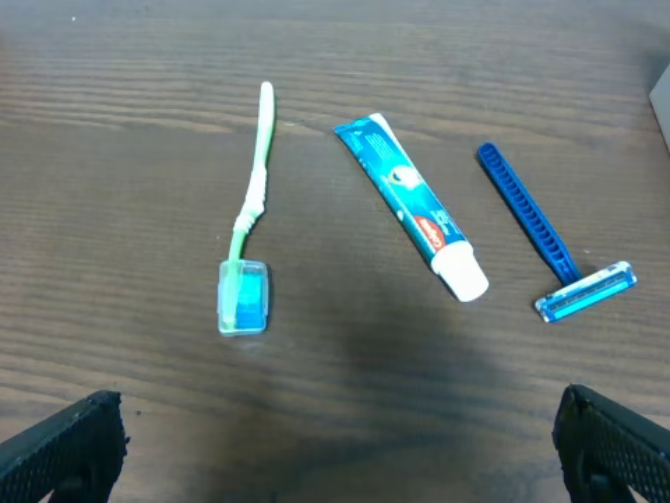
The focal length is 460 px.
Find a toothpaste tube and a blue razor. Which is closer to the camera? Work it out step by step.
Toothpaste tube: at (369, 137), depth ~ 26.9 cm
Blue razor: at (588, 291), depth ~ 21.4 cm
Depths: 21.4 < 26.9
Answer: blue razor
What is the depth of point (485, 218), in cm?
25.4
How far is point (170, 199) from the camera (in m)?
0.27
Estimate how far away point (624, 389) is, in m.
0.20
